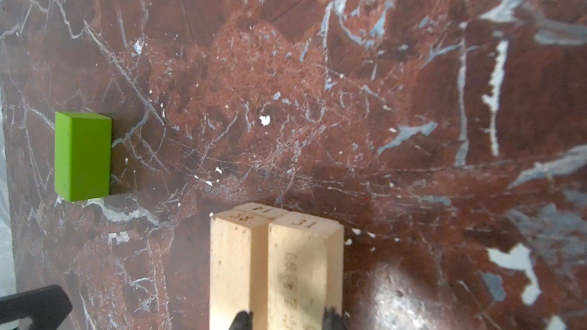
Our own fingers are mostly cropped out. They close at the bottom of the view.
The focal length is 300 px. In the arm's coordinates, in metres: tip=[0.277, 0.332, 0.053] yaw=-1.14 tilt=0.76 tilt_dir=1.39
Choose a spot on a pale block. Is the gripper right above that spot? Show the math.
Pale block: at (304, 238)
Spot straight below the gripper: (304, 305)
Error right in the image ≈ 0.000 m
Error up in the image ≈ 0.023 m
Image right, in the arm's axes = (cos(yaw), sin(yaw)) = (cos(-1.14), sin(-1.14)) = (0.418, -0.909)
Image up, in the arm's axes = (-sin(yaw), cos(yaw)) = (0.909, 0.418)
Move = error right × image right + error up × image up = 0.000 × (0.418, -0.909) + 0.023 × (0.909, 0.418) = (0.021, 0.010) m
Target = tip + move = (0.277, 0.332) + (0.021, 0.010) = (0.298, 0.342) m
Length of the move = √(0.021² + 0.010²) = 0.023 m
Lined up (within 0.02 m)? 0.023 ≥ 0.02, so no
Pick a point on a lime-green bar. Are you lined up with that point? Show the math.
Lime-green bar: at (81, 129)
Spot straight below the gripper: (304, 305)
Error right in the image ≈ -0.196 m
Error up in the image ≈ 0.062 m
Image right, in the arm's axes = (cos(yaw), sin(yaw)) = (cos(-1.14), sin(-1.14)) = (0.418, -0.909)
Image up, in the arm's axes = (-sin(yaw), cos(yaw)) = (0.909, 0.418)
Move = error right × image right + error up × image up = -0.196 × (0.418, -0.909) + 0.062 × (0.909, 0.418) = (-0.026, 0.204) m
Target = tip + move = (0.277, 0.332) + (-0.026, 0.204) = (0.251, 0.536) m
Length of the move = √((-0.026)² + 0.204²) = 0.206 m
Lined up (within 0.02 m)? 0.206 ≥ 0.02, so no
